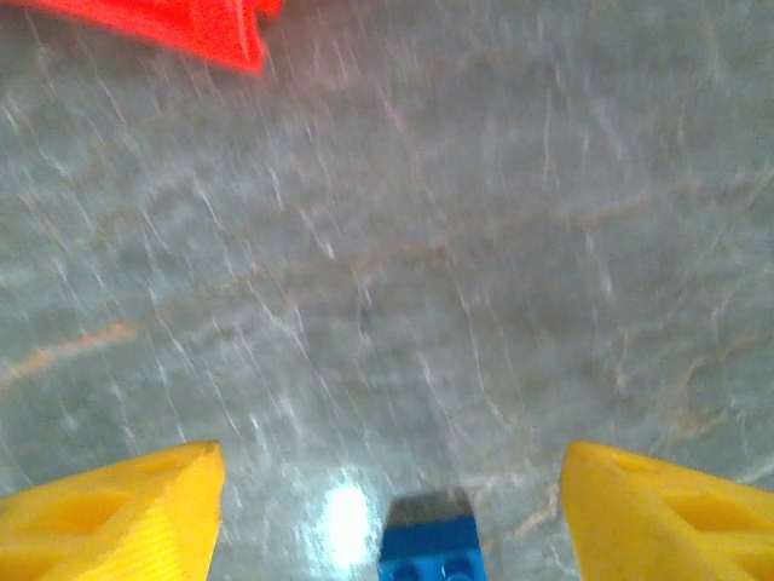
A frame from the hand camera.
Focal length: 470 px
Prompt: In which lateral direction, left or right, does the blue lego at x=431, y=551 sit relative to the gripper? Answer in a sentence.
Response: The blue lego at x=431, y=551 lies to the gripper's right.

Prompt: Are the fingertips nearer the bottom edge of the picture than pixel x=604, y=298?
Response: Yes.

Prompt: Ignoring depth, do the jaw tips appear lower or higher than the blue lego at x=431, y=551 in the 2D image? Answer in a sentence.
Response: In the 2D image, the jaw tips appear higher than the blue lego at x=431, y=551.

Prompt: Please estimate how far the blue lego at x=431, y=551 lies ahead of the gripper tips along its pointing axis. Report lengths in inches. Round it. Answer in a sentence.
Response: The approach-axis offset between the TCP and the blue lego at x=431, y=551 is 1 inch.

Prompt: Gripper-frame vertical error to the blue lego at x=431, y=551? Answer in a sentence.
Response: The TCP, moving up or down in gripper coordinates to center on the blue lego at x=431, y=551, needs to go 6.2 cm down.

